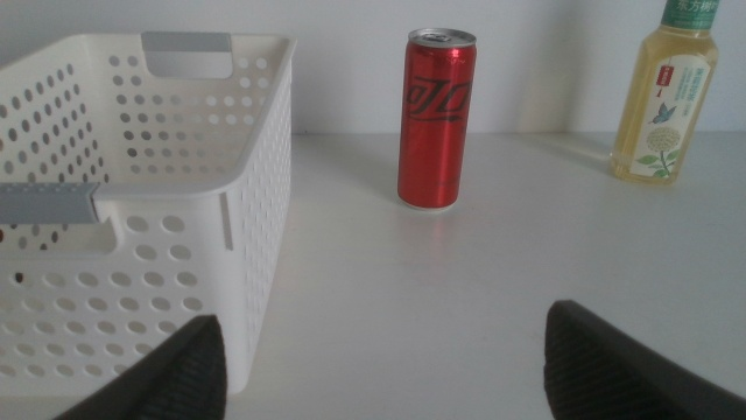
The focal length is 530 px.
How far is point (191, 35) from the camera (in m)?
0.431
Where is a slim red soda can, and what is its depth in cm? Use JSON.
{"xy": [437, 120], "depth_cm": 41.6}
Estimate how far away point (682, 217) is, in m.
0.480
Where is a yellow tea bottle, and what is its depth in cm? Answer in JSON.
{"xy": [670, 98], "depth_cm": 48.0}
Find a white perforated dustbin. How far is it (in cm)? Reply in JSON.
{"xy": [129, 210], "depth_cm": 21.8}
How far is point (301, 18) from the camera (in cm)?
56.3
